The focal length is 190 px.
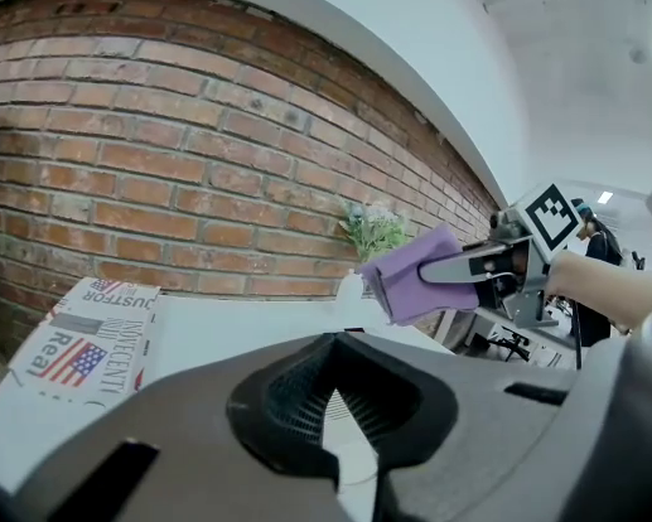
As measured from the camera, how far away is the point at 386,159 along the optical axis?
535mm

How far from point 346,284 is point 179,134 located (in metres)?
0.496

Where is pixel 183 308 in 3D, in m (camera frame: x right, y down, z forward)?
(-0.296, 0.104, 0.345)

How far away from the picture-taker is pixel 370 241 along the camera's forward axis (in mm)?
472

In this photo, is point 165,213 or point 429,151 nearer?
point 165,213

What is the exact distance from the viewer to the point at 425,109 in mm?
468

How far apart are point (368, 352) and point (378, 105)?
65.0 cm

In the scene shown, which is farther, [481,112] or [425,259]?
[481,112]

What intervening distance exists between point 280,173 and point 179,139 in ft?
0.745

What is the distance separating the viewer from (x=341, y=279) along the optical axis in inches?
23.20

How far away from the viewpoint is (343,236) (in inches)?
21.38

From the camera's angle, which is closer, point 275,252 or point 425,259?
point 425,259

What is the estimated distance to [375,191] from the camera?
0.551m

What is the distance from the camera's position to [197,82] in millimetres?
246

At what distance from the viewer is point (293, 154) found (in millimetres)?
400

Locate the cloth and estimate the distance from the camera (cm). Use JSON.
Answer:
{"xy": [413, 276], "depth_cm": 22.7}

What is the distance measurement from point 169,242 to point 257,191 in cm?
22.0

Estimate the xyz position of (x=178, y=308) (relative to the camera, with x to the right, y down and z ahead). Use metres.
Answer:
(-0.302, 0.103, 0.337)
